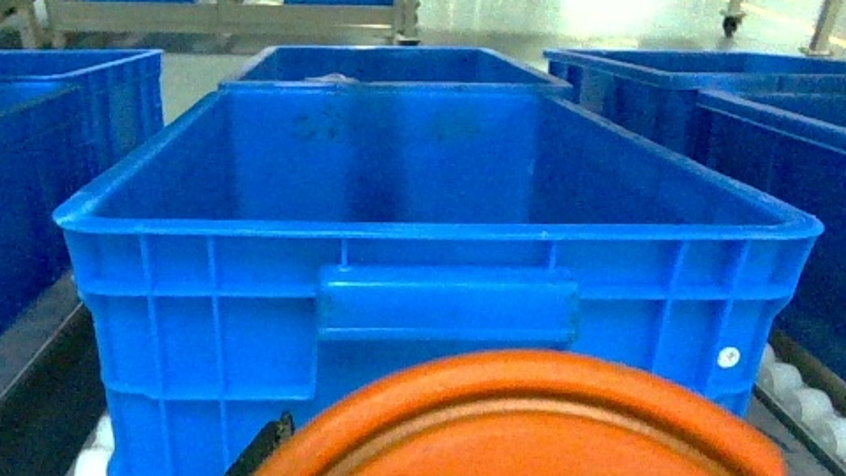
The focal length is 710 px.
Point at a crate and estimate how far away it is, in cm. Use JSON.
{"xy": [307, 240], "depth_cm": 28.0}
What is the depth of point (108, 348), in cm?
30.5
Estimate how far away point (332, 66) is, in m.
1.10
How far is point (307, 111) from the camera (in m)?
0.66
